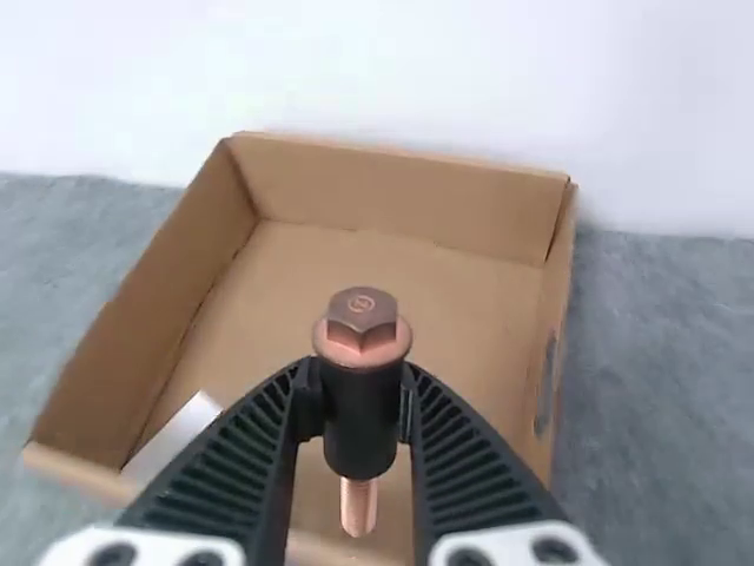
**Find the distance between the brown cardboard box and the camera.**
around 314 mm

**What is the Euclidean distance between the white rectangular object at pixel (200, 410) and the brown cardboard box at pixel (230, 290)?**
around 73 mm

